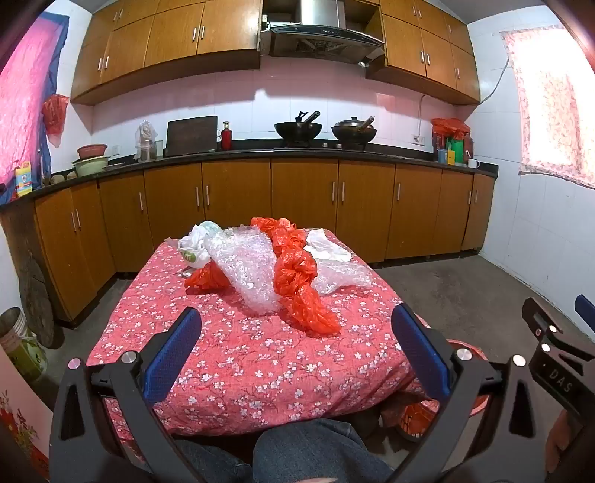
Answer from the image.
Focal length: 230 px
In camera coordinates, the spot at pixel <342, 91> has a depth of 1.56 m.
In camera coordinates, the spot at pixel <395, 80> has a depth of 1.47 m.
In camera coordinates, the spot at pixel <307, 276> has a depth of 0.34 m.
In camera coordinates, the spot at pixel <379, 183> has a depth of 1.29 m.
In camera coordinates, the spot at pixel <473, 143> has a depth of 1.56 m.
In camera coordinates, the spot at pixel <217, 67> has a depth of 1.26 m.
